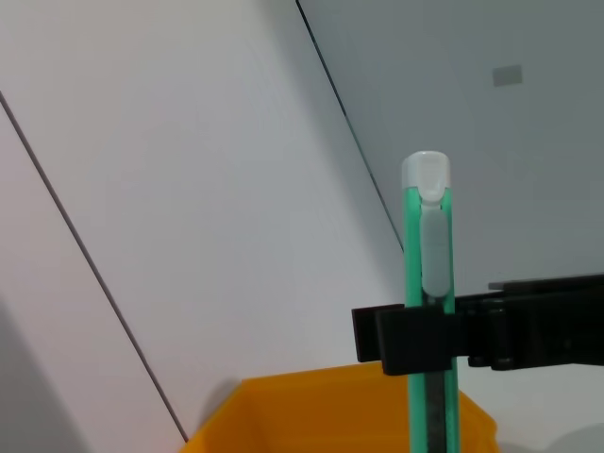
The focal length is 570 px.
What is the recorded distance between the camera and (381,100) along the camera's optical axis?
703 mm

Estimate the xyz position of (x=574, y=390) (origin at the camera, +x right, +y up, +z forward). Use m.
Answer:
(0.245, -0.142, 0.511)

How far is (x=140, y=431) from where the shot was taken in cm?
44.9

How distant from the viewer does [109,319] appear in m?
0.450

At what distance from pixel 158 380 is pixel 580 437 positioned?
1.109ft

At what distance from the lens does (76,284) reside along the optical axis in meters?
0.437

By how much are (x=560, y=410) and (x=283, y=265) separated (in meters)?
0.285

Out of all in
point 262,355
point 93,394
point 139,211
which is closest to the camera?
point 93,394

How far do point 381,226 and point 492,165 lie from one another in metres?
0.156

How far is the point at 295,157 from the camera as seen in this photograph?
2.130ft

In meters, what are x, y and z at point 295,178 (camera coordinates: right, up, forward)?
(0.000, 0.056, 0.642)

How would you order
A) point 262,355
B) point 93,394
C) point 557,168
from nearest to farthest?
1. point 93,394
2. point 262,355
3. point 557,168

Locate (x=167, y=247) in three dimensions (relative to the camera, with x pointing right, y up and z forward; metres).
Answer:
(-0.112, -0.017, 0.501)

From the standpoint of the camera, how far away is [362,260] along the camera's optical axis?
69.9 centimetres

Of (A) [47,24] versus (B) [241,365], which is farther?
(B) [241,365]

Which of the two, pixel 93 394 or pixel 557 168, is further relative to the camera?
pixel 557 168

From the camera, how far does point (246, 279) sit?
55.9 cm

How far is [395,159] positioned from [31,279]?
1.501 feet

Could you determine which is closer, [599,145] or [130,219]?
[130,219]

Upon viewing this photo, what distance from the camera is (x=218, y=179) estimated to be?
1.837ft

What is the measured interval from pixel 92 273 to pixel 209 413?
15.8cm

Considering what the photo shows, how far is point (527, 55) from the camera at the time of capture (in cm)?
59.7

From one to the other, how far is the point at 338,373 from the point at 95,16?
365 millimetres
